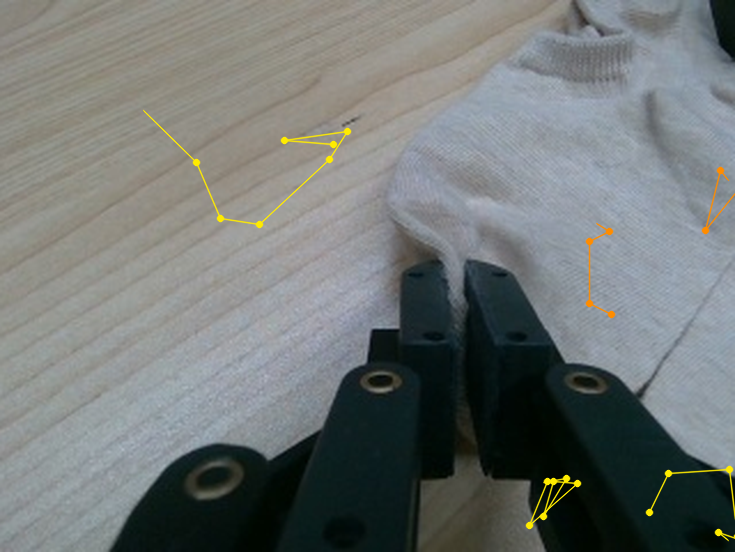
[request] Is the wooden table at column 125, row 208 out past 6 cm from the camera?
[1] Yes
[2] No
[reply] 1
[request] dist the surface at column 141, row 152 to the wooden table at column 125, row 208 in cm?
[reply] 2.0 cm
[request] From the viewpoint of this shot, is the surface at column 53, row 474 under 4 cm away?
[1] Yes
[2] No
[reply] 2
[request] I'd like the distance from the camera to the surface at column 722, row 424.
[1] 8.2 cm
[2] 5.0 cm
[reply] 1
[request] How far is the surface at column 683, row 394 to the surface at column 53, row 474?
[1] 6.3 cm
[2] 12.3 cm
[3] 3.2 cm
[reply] 2
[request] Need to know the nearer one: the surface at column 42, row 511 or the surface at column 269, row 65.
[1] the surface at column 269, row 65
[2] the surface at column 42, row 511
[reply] 2
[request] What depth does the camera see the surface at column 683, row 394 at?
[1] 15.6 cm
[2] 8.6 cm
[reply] 2
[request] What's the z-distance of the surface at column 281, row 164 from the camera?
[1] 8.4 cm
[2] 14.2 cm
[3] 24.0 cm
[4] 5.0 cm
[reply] 2
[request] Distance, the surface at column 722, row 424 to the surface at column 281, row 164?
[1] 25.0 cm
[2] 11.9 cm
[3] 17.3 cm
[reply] 2
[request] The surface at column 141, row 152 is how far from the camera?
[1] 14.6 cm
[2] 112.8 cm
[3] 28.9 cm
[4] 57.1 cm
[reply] 1
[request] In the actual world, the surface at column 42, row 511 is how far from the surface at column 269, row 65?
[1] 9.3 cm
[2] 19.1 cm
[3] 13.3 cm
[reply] 3
